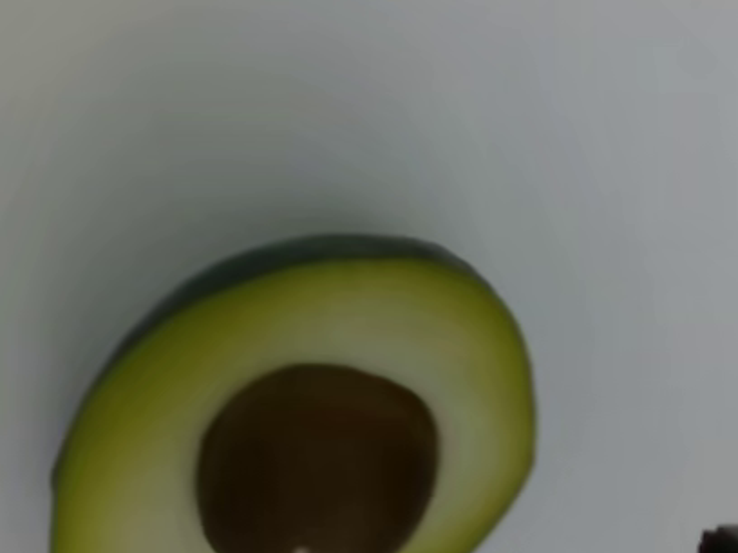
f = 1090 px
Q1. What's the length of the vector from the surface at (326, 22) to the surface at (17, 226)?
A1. 76 millimetres

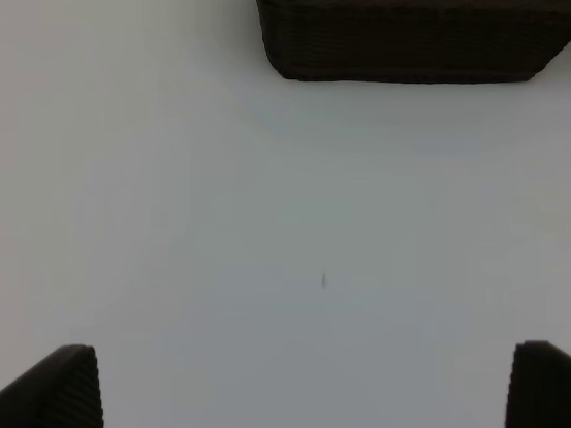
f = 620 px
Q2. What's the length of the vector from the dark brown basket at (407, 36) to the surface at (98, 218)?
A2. 263 millimetres

